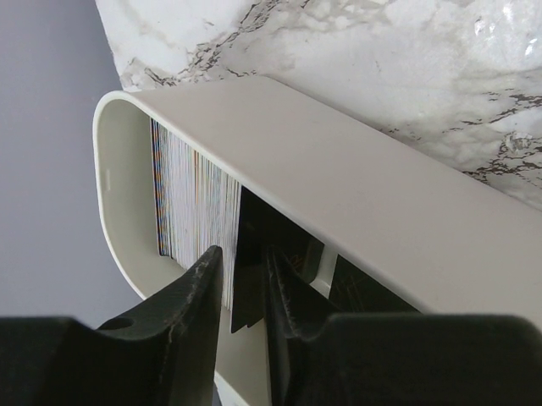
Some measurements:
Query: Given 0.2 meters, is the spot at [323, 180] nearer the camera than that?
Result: yep
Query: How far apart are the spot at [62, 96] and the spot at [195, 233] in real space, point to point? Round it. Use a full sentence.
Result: In the real scene, the spot at [62, 96] and the spot at [195, 233] are separated by 0.20 meters, point to point.
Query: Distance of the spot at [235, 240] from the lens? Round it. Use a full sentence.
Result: The distance from the camera to the spot at [235, 240] is 0.14 meters.
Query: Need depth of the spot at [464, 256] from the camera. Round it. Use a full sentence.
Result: By my estimate, the spot at [464, 256] is 0.10 meters from the camera.
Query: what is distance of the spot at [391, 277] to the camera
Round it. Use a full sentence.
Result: From the lens, the spot at [391, 277] is about 0.09 meters away.
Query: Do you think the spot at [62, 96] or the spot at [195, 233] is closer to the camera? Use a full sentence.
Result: Depth-wise, of the spot at [62, 96] and the spot at [195, 233], the nearer is the spot at [195, 233].
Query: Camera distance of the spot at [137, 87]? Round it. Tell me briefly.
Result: The spot at [137, 87] is at a depth of 0.26 meters.
